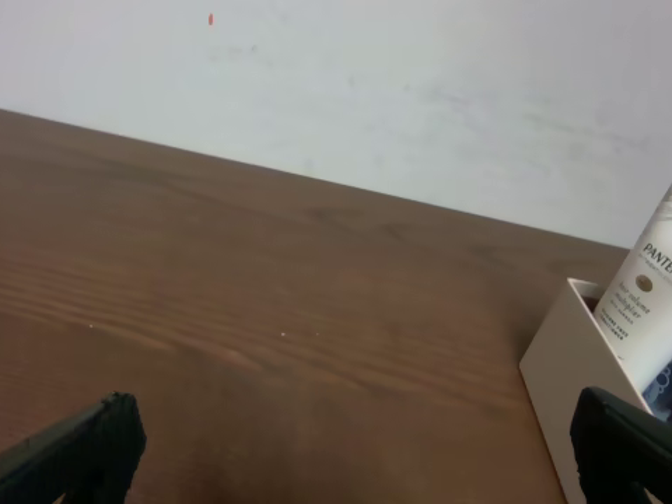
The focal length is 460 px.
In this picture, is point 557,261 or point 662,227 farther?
point 557,261

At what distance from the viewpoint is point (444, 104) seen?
55.1 centimetres

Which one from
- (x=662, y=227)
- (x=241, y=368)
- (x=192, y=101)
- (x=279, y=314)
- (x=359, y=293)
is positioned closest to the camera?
(x=662, y=227)

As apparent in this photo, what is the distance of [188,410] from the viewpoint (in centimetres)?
27.9

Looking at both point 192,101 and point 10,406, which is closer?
point 10,406

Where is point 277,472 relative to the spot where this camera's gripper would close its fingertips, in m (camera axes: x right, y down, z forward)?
(-0.034, 0.091, 0.162)

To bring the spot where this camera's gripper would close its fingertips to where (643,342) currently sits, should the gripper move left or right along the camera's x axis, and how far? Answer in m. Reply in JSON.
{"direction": "right", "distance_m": 0.179}

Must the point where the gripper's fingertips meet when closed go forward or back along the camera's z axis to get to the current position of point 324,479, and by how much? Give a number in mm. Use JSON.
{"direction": "forward", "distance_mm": 163}

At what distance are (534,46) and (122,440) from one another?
566mm

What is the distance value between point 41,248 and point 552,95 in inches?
21.95

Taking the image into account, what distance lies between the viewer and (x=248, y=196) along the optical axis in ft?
1.750

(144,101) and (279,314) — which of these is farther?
(144,101)

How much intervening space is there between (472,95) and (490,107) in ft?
0.088

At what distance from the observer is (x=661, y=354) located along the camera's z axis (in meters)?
0.260

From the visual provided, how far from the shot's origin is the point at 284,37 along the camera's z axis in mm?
532

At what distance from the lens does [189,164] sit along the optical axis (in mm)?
575

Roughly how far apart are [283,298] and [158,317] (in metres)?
0.100

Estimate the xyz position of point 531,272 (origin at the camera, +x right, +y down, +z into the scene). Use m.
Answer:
(0.224, 0.023, 0.516)

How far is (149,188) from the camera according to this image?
50.6 centimetres

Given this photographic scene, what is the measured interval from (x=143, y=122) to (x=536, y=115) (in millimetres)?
501

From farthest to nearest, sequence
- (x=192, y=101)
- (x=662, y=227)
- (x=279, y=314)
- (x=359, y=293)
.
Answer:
(x=192, y=101), (x=359, y=293), (x=279, y=314), (x=662, y=227)

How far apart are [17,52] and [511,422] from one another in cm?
68.9

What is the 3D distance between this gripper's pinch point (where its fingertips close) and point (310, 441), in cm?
20.0

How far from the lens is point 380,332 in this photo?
37.7 cm

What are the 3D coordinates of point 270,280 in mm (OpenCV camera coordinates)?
(-58, 26, 407)

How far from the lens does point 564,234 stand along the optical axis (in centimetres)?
62.5

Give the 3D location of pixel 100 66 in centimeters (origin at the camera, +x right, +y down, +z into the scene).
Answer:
(-29.4, -23.1, 57.0)
